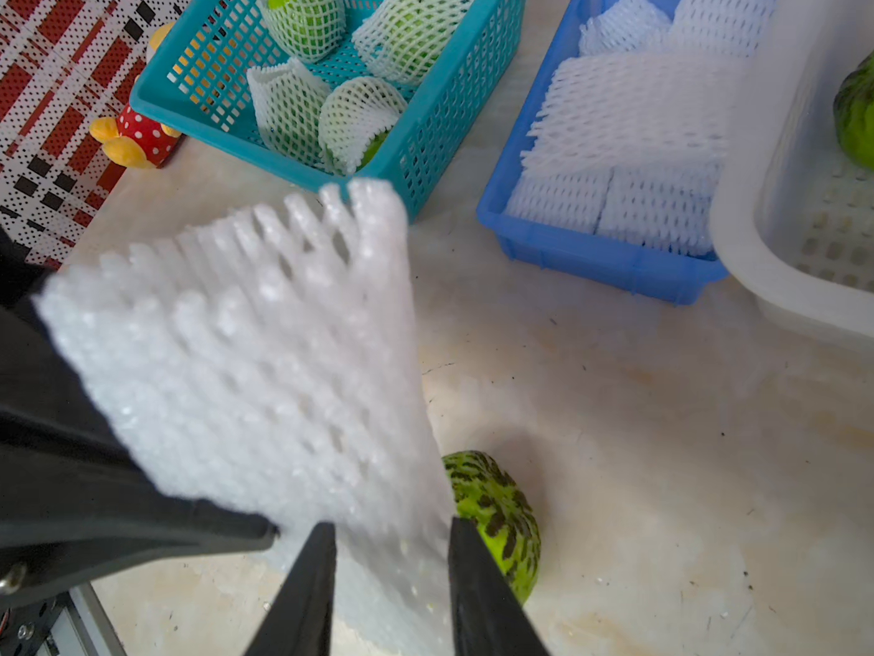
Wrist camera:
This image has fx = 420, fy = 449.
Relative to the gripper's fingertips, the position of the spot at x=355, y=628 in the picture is lower.
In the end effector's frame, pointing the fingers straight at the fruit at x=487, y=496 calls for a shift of 0.050 m to the right and 0.078 m down.
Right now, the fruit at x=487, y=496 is 0.124 m from the gripper tips.
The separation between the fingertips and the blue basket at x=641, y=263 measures 0.194 m.
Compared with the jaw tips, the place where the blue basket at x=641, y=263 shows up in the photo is higher.
